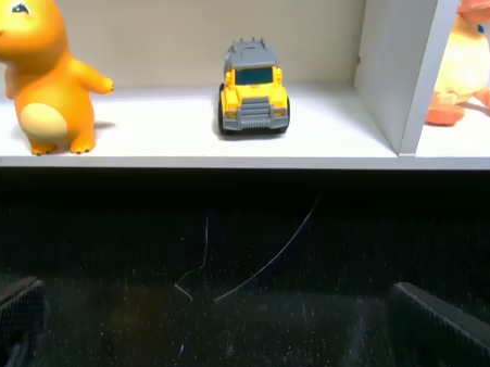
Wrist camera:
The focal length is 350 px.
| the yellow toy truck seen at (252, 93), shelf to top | 68 millimeters. |
